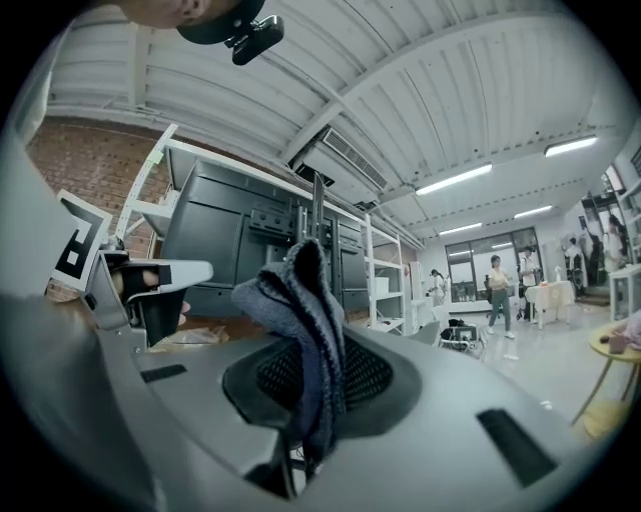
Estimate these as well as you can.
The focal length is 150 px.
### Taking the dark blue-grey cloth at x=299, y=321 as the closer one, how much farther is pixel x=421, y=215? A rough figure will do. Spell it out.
Eleven feet

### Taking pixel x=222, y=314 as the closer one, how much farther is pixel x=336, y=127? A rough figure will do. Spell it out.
Three feet

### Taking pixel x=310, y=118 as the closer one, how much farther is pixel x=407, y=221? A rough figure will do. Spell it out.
Seven feet

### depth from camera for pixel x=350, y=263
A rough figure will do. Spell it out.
Three feet

